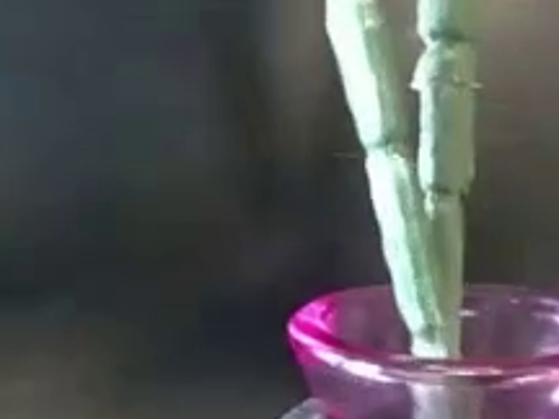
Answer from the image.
Q1. What distance is pixel (117, 226) from the camera at?
A1. 0.115m

Q2. What's the distance to pixel (495, 140) from the camera position?
A2. 0.120m

Q3. how far is it pixel (260, 306) to pixel (231, 234)
A3. 0.011m

Q4. How much distance separates the camera from pixel (71, 340)?
A4. 0.117m

Q5. what is distance of pixel (190, 161) to the camera
A5. 0.115m

Q6. From where this photo was taken, how far away is pixel (260, 306)?
A6. 0.119m

Q7. What's the depth to pixel (229, 384)?
A7. 0.120m

